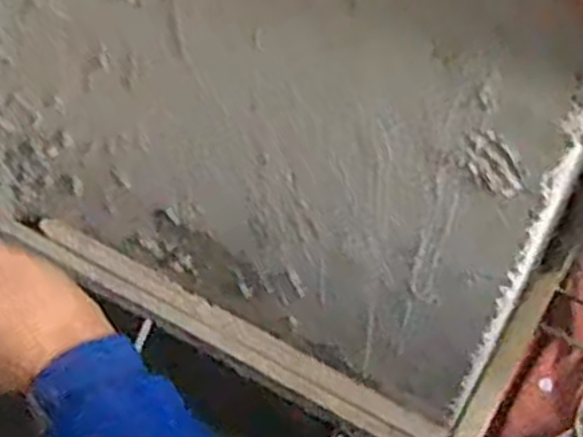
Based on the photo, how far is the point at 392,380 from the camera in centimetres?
50.2

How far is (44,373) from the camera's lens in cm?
42.0

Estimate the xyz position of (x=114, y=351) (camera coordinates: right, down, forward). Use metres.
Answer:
(-0.083, 0.064, 0.433)

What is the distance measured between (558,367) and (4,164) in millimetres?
562

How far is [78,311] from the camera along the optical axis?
0.429 meters

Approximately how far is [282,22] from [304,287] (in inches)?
7.57

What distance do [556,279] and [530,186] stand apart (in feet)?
0.927

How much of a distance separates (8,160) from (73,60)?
16.2 centimetres

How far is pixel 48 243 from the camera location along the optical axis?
586 mm

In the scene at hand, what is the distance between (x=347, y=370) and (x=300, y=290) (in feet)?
0.285

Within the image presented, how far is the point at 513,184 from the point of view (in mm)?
286

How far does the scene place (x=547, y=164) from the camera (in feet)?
0.884

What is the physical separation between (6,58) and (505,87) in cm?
25.7

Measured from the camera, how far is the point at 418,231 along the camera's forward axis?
1.135ft

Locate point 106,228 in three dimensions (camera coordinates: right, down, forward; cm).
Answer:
(-10.9, 0.7, 55.3)

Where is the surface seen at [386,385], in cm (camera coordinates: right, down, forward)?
(5.5, 9.7, 51.5)

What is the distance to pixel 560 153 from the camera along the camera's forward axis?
262 mm

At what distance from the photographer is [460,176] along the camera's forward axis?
30.1cm
